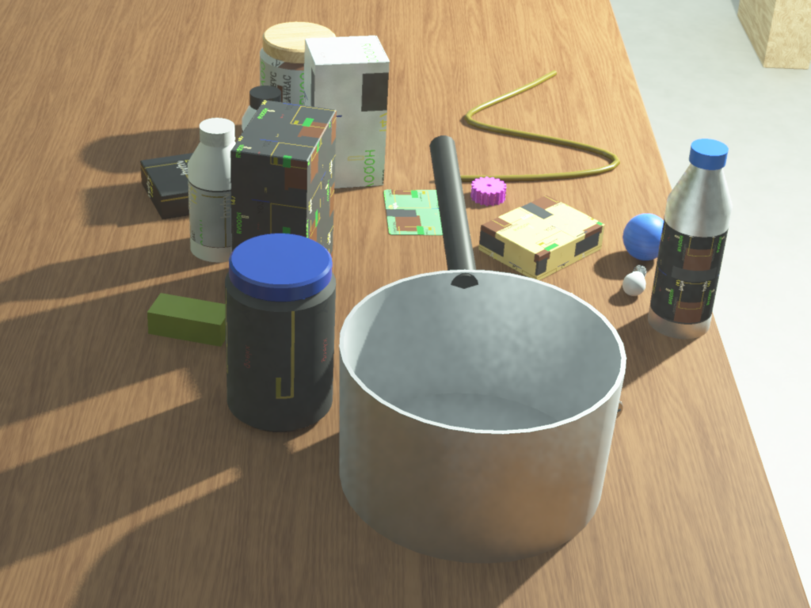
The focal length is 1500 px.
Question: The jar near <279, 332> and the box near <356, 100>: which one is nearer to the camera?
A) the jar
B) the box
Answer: A

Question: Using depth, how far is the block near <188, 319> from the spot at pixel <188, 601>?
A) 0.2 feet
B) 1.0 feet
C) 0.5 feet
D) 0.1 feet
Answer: B

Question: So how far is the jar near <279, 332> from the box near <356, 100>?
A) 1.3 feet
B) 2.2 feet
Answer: A

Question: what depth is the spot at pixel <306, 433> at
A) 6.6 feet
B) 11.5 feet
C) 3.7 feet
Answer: C

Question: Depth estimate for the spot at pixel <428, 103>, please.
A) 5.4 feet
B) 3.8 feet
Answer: A

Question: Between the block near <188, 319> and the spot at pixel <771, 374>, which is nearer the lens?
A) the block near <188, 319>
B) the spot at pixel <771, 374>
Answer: A

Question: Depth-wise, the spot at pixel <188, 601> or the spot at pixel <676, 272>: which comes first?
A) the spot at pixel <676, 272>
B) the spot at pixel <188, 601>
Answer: B

